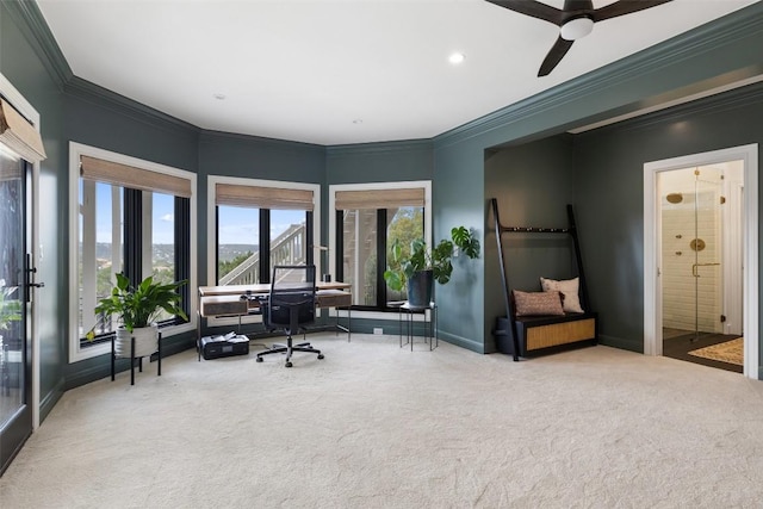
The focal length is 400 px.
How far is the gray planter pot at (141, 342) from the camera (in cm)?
348.4
